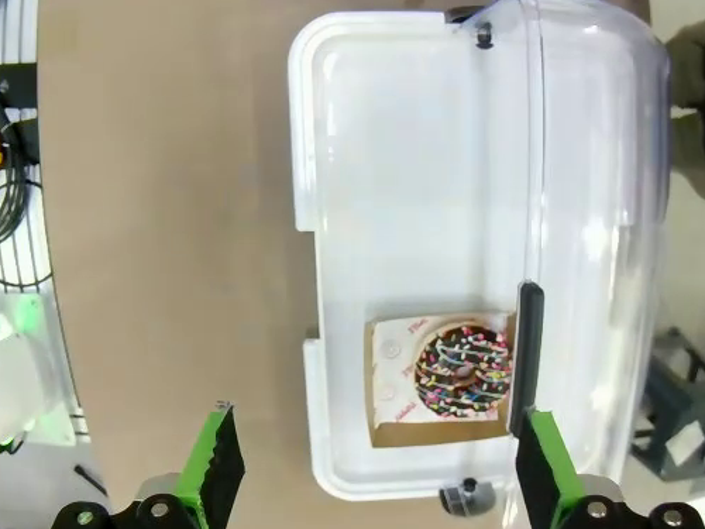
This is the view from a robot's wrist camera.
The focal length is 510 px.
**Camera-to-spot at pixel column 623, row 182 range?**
From where the picture was taken, the spot at pixel column 623, row 182 is about 0.424 m away.

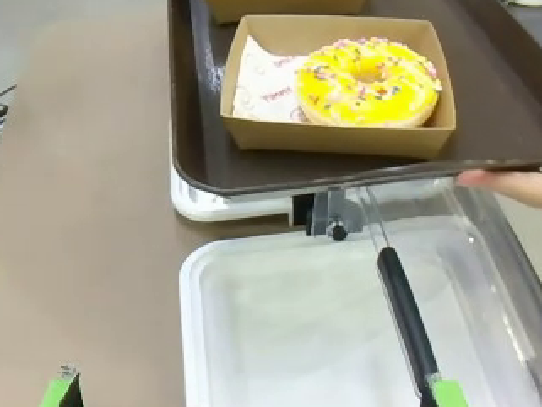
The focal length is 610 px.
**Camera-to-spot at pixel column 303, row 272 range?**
From where the picture was taken, the spot at pixel column 303, row 272 is about 0.594 m away.

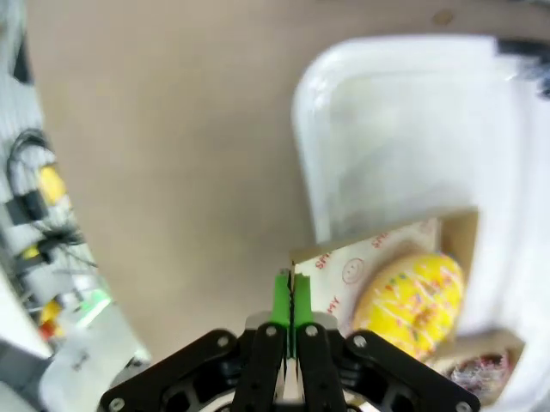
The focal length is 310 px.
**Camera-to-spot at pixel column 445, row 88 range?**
From where the picture was taken, the spot at pixel column 445, row 88 is about 0.172 m away.

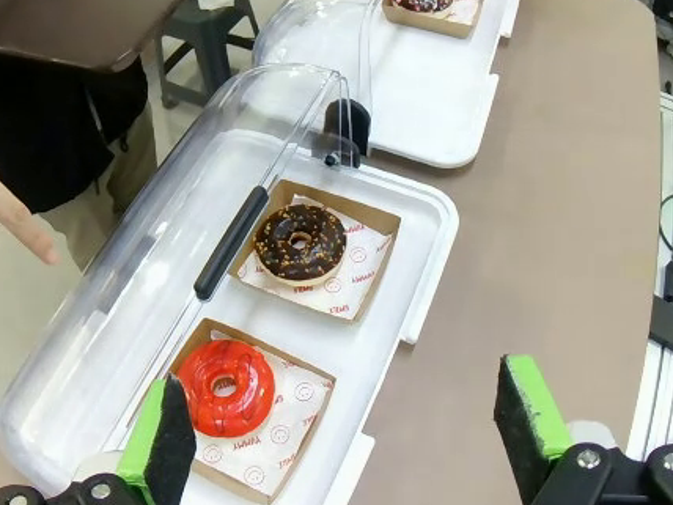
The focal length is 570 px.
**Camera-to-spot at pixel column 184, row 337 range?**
From where the picture was taken, the spot at pixel column 184, row 337 is about 0.543 m away.

